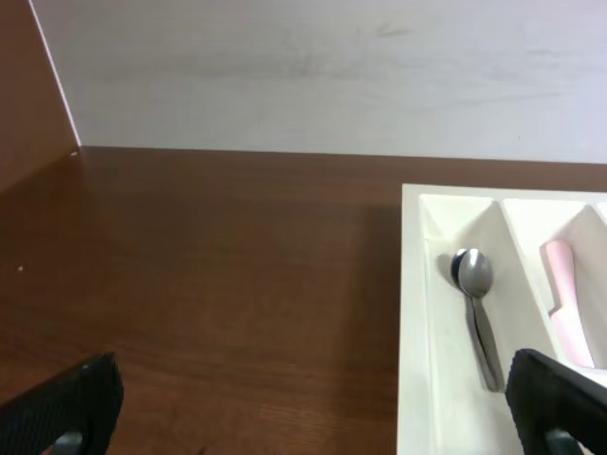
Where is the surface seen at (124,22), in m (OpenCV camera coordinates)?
(-0.258, -0.297, 0.598)

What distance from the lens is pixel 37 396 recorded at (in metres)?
0.072

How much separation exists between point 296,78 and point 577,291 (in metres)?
0.440

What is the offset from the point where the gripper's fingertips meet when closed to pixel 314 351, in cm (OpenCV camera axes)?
(0.6, 6.0, 21.5)

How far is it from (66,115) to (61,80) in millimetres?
56

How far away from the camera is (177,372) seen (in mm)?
303

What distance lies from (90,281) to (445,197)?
35.5 centimetres

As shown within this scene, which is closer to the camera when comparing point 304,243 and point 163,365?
point 163,365

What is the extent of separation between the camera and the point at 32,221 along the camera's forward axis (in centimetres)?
51.0

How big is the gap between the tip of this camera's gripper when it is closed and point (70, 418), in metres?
0.049

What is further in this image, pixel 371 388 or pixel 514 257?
pixel 514 257

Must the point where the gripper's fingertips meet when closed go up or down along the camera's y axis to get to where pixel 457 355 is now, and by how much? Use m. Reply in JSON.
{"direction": "down", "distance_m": 0.059}

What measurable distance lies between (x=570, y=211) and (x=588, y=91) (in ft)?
0.797

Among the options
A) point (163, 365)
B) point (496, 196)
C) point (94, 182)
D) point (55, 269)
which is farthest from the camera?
point (94, 182)

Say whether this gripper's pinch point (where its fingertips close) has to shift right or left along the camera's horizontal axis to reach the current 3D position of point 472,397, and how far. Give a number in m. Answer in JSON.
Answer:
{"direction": "right", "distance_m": 0.108}

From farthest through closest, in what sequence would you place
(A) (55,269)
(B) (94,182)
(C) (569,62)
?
(B) (94,182)
(C) (569,62)
(A) (55,269)

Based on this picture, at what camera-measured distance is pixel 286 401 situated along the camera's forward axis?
276 millimetres

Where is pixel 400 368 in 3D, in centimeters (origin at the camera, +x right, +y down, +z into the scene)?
(5.5, 8.1, 23.3)

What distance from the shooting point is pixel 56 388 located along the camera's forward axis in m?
0.075

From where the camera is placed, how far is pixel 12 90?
0.592m

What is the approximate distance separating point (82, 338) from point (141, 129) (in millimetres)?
441

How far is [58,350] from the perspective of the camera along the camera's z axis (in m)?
0.329

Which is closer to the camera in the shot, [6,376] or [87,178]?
[6,376]

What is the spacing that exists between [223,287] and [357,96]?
351 mm

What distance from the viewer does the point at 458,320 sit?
321 mm

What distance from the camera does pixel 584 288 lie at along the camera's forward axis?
0.337m

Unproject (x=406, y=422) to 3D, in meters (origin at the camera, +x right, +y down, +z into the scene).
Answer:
(0.052, 0.099, 0.205)
